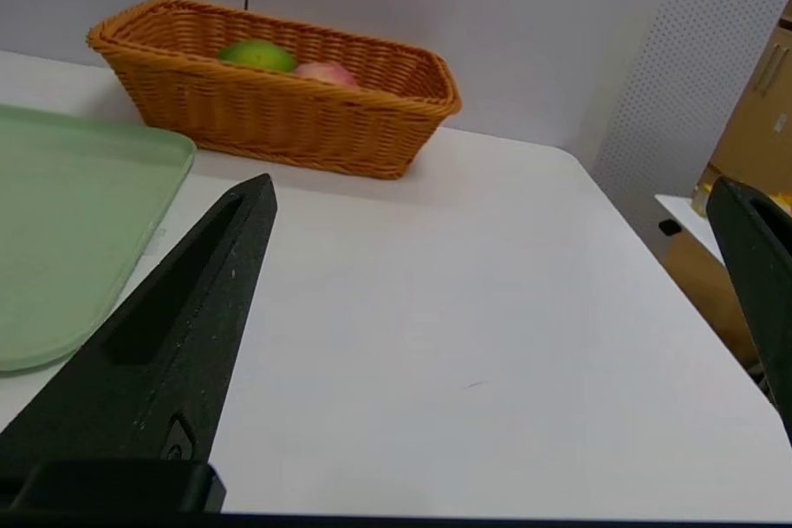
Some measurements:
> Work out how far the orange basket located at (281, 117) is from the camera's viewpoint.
~46.4 cm
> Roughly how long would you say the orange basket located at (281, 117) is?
~25.8 cm
